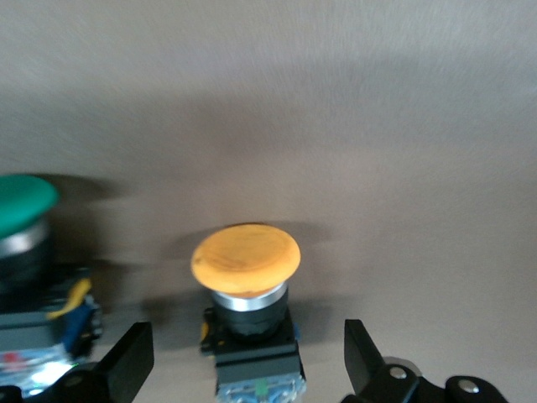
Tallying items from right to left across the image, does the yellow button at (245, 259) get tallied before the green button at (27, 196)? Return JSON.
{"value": "yes"}
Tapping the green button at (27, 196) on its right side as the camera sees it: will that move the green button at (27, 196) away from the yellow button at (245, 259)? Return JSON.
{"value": "yes"}
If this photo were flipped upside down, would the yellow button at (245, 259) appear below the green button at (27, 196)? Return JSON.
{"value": "no"}
